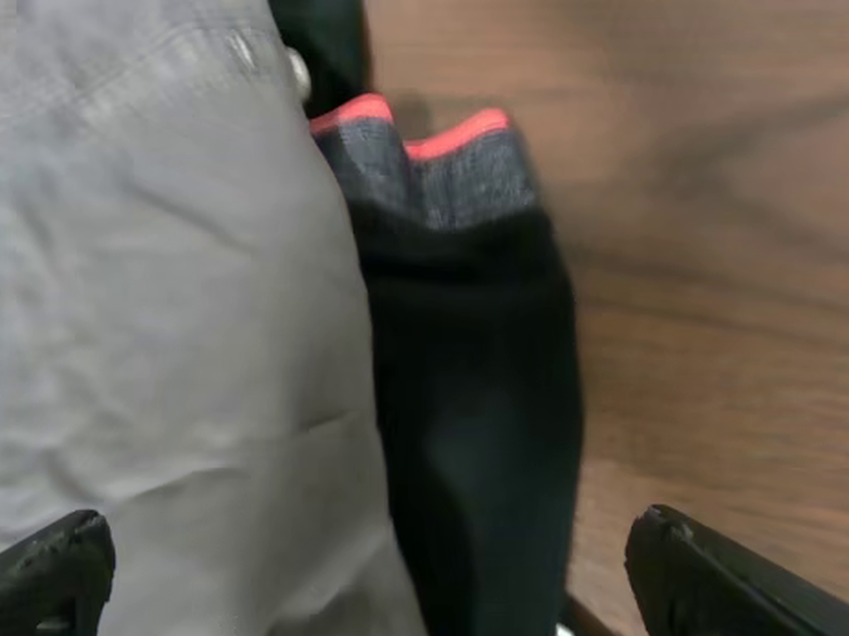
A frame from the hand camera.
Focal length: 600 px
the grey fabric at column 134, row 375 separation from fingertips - 11 cm
